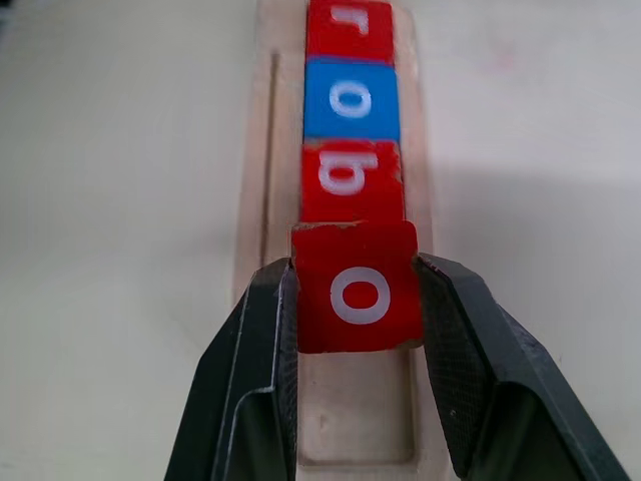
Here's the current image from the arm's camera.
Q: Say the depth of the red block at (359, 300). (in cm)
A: 9.5
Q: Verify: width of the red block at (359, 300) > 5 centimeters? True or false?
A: false
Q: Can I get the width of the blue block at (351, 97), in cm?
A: 3.0
